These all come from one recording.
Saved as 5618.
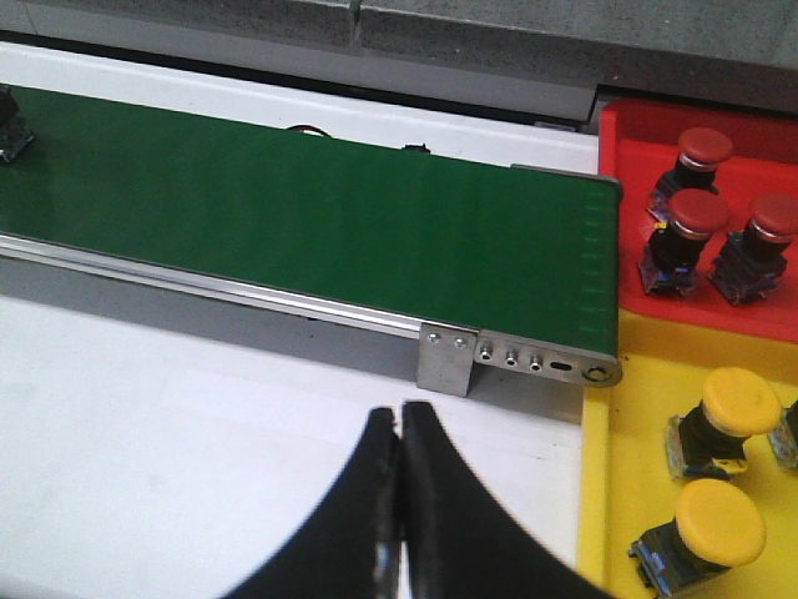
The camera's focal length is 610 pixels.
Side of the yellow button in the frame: right.
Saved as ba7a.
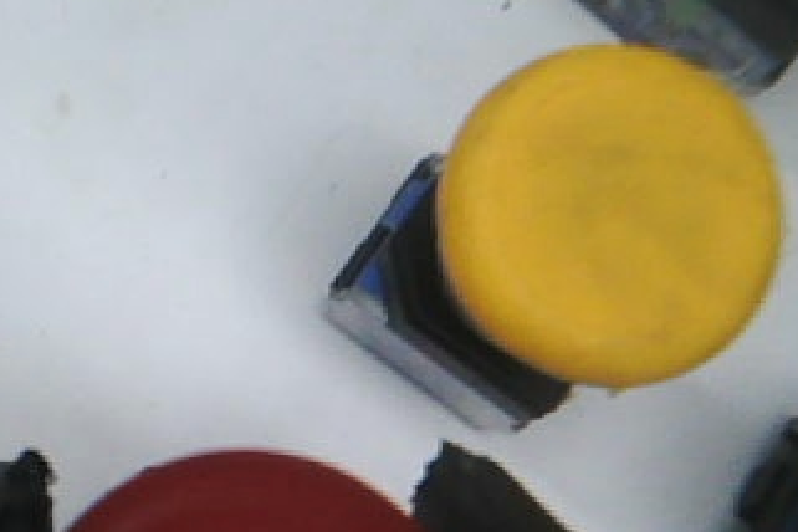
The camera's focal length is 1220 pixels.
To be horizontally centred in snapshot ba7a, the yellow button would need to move left.
